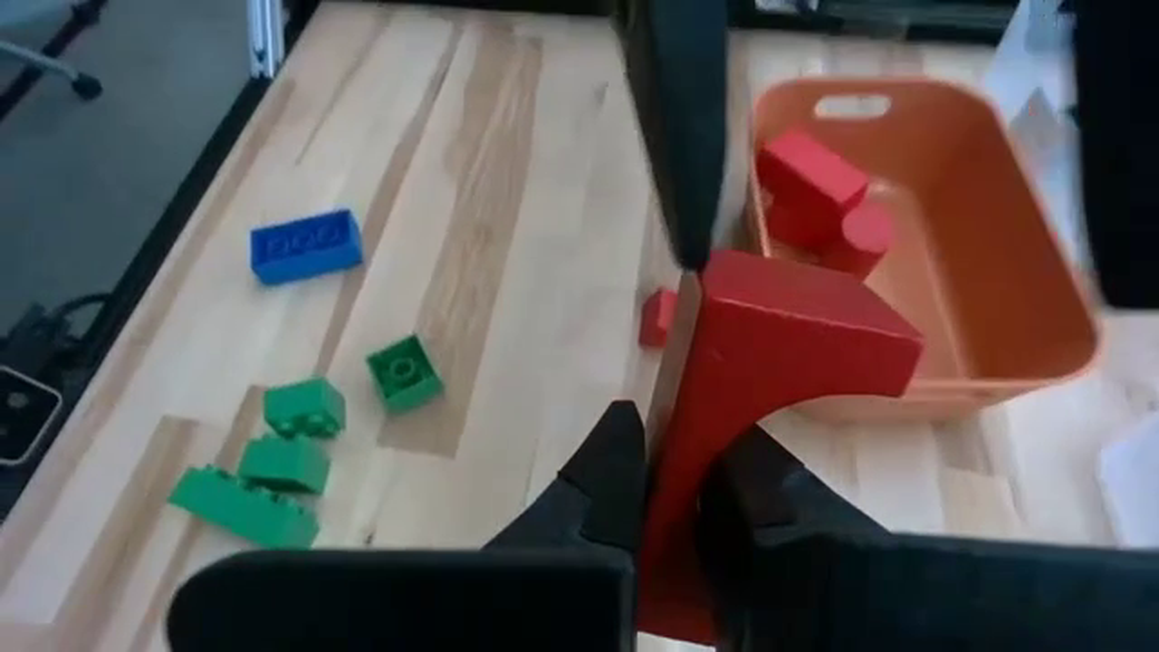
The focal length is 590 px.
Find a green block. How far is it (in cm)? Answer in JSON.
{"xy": [259, 515], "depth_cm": 28.0}
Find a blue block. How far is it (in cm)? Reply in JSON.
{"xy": [303, 247], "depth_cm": 37.3}
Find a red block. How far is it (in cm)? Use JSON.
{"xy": [810, 180], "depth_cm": 33.9}
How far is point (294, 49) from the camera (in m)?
0.51
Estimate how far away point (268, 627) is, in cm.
3.6
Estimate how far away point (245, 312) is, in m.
0.37
